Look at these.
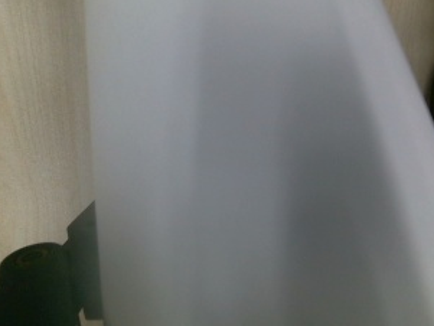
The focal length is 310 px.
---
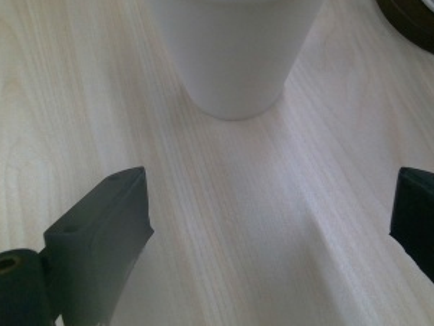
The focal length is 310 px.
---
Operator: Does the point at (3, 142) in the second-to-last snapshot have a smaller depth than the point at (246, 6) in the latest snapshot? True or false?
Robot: False
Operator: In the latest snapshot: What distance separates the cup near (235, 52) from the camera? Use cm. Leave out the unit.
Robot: 11
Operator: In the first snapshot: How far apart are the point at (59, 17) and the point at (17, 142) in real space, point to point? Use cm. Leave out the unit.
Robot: 6
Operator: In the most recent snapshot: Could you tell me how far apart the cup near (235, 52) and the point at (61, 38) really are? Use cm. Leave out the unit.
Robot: 13
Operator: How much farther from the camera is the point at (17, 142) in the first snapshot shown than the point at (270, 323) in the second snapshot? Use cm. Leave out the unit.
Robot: 2
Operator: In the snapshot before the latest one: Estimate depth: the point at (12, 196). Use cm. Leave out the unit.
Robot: 16
